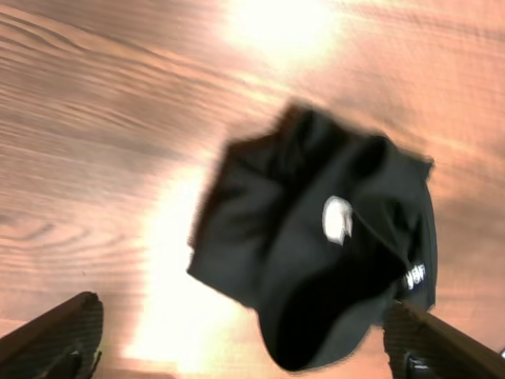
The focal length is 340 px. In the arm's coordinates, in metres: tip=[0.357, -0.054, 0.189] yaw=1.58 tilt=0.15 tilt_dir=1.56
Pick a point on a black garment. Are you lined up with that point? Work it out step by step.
Black garment: at (285, 259)
Going straight down, the gripper lands at: (208, 123)
Error right in the picture ≈ 0.053 m
Error up in the picture ≈ -0.091 m
Picture right, in the arm's axes = (cos(yaw), sin(yaw)) = (cos(1.58), sin(1.58)) = (-0.009, 1.000)
Picture up, in the arm's axes = (-sin(yaw), cos(yaw)) = (-1.000, -0.009)
Move = error right * picture right + error up * picture up = 0.053 * (-0.009, 1.000) + (-0.091) * (-1.000, -0.009) = (0.091, 0.054) m
New position = tip + move = (0.357, -0.054) + (0.091, 0.054) = (0.448, 0.000) m
Distance to move = sqrt(0.091^2 + 0.054^2) = 0.106 m
Lined up (within 0.02 m)? 0.106 >= 0.02, so no
